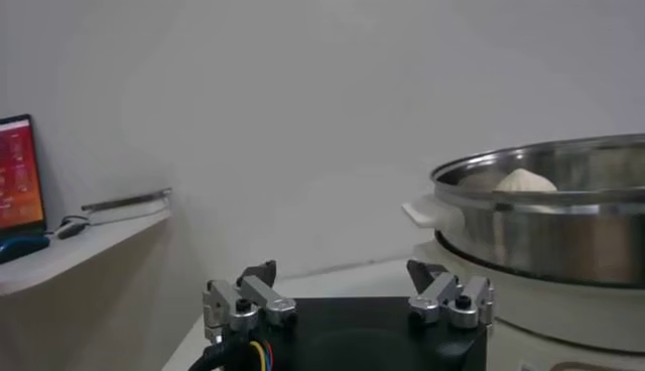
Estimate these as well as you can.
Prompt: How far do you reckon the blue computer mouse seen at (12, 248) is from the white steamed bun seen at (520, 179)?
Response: 68.0 cm

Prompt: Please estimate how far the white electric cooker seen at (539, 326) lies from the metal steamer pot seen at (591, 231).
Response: 9.1 cm

